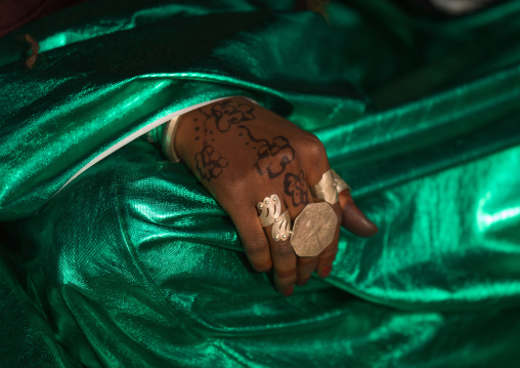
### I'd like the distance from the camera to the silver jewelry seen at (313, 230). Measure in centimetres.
Its depth is about 40.3 cm.

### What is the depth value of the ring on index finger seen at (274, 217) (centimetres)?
I'd estimate 39.6 cm.

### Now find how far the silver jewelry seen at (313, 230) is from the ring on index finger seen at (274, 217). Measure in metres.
It comes to 0.024 m.

